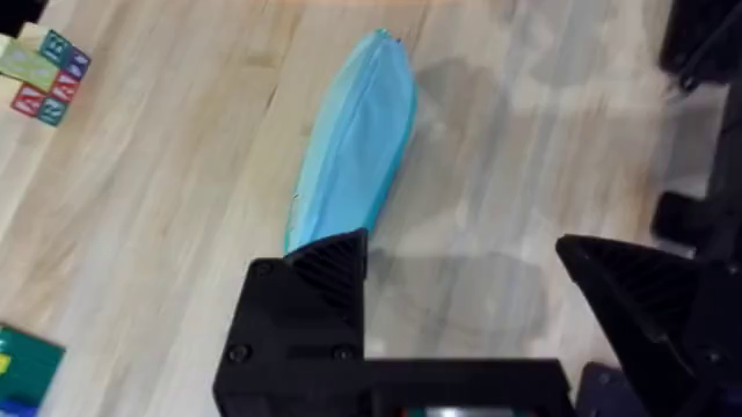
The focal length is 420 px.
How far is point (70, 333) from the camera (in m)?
0.43
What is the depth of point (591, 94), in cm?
44.0
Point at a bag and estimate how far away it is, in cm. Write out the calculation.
Pixel: (354, 139)
Opposite edges: (311, 132), (398, 164)
Apparent size = √((398 − 311)² + (164 − 132)²) = 93 px
True size ≈ 8.9 cm
Distance = focal length × true size ÷ apparent size = 420 × 8.9 ÷ 93 = 40.2 cm
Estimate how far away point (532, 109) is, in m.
0.44
